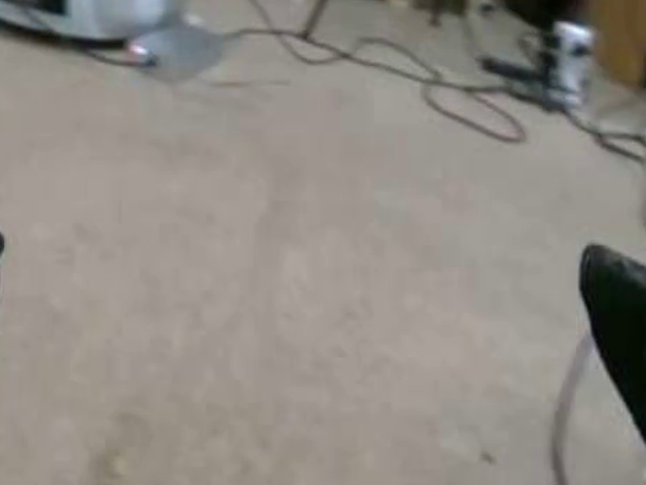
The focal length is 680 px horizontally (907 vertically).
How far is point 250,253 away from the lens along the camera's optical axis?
1.033 metres

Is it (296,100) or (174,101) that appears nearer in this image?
(174,101)

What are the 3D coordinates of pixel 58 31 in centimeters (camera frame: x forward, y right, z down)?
(147.7, -59.1, -35.1)

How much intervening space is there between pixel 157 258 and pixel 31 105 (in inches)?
18.70

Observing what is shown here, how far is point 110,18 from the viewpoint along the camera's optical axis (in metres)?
1.491

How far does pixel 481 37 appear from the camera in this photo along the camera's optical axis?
2.367m

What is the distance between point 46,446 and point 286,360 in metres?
0.308

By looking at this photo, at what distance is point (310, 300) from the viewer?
977 mm

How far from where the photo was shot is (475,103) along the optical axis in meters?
1.831

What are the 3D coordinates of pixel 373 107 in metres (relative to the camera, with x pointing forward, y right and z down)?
(1.638, 0.111, -0.233)

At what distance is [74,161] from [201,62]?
0.508m

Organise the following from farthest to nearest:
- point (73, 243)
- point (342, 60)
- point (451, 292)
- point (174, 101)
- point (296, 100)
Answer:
point (342, 60) → point (296, 100) → point (174, 101) → point (451, 292) → point (73, 243)

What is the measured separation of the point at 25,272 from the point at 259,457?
0.383m

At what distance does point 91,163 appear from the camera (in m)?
1.133

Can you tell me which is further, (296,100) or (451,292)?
(296,100)

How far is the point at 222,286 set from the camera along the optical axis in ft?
3.118

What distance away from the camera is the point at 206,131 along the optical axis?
1.336 metres

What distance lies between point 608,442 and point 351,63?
113.4 centimetres

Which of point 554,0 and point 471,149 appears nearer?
point 471,149

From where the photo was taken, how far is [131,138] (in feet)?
4.038

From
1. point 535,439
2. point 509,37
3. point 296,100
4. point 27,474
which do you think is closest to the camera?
point 27,474

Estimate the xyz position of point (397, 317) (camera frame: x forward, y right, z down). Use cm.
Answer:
(99.1, 10.1, 8.2)

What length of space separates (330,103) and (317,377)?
2.715ft
